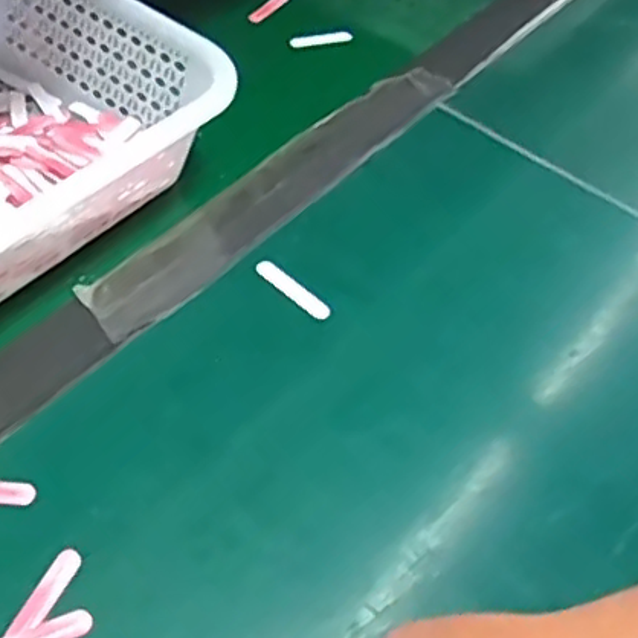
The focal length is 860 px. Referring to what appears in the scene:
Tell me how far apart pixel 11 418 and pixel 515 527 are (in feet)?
0.813

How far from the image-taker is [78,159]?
1.693 ft

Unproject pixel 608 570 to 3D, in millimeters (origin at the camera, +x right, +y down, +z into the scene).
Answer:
(132, 115, 424)

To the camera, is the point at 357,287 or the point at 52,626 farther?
the point at 357,287

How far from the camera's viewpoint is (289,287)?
0.496 m

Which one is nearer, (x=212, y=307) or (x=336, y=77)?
(x=212, y=307)

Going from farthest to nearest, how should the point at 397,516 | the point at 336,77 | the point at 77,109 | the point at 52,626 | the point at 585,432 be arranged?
the point at 336,77 > the point at 77,109 > the point at 585,432 > the point at 397,516 > the point at 52,626

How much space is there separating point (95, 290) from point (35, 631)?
0.617ft

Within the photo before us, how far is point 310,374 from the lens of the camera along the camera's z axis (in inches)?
18.18

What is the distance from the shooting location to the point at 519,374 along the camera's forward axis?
491mm

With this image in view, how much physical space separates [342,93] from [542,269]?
0.485 metres

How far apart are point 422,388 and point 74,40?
1.067 feet

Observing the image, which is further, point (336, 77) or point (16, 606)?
point (336, 77)

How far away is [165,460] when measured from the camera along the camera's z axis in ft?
1.351

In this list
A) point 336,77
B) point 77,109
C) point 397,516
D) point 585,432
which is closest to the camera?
point 397,516

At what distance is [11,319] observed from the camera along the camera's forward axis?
462 millimetres

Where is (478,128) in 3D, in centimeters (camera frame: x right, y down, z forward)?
(11.2, -13.5, 62.3)

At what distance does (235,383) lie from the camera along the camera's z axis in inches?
17.72

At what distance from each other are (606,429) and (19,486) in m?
0.298

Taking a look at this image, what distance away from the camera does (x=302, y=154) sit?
57.1cm

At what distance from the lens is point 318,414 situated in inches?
17.67

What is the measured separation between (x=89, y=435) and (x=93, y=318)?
2.98 inches

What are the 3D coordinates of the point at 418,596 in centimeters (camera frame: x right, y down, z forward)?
(4.3, 12.2, 39.8)
